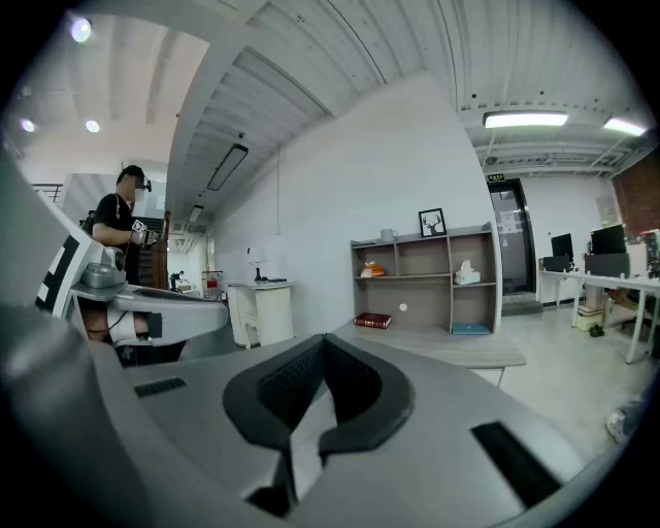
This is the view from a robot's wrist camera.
What's the depth to the surface at column 438, row 339? In cm, please. Return JSON. -> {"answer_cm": 67.2}
Need depth of the surface at column 352, row 184 from the camera. In cm, please. Return JSON. -> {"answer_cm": 124.8}
What's the distance between the surface at column 352, row 184 and the surface at column 413, row 217? In cm, please. Return JSON. -> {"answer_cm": 58.9}
